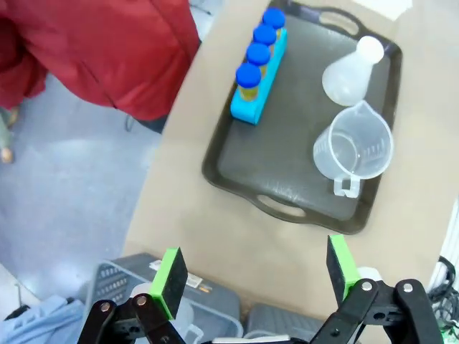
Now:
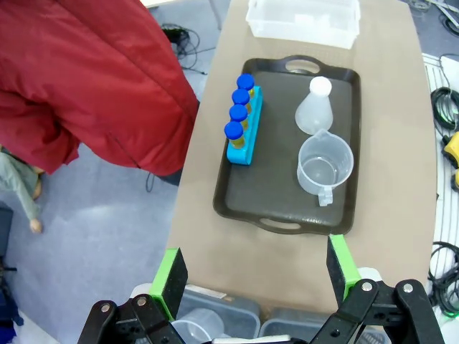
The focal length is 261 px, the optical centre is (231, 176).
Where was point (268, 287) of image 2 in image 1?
[253, 278]
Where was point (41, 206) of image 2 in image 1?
[15, 133]
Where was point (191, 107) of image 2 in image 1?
[191, 44]
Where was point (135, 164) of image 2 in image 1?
[112, 103]
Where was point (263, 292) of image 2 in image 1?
[246, 282]
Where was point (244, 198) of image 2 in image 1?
[242, 166]
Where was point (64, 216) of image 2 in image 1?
[36, 147]
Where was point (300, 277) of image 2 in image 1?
[293, 273]
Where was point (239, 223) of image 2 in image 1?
[231, 195]
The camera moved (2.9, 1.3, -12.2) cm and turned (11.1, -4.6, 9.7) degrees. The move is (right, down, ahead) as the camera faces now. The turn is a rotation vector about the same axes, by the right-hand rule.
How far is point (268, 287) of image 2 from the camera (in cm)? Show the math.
In image 1: (253, 278)
Lens distortion: too large to triangulate
Estimated depth ~ 49.9 cm
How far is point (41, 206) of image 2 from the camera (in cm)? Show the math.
In image 1: (15, 133)
Lens distortion: too large to triangulate
Estimated depth ~ 184.6 cm
